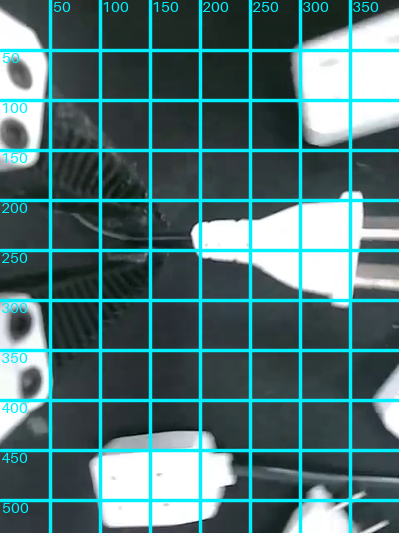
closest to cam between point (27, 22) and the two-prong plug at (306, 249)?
The two-prong plug at (306, 249)
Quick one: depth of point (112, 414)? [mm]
177mm
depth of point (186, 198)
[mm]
161mm
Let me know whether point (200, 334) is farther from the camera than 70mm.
Yes
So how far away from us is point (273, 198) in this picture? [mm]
149mm
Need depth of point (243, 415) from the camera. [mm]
157mm
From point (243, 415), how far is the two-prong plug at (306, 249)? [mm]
85mm
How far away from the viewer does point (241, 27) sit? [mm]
151mm
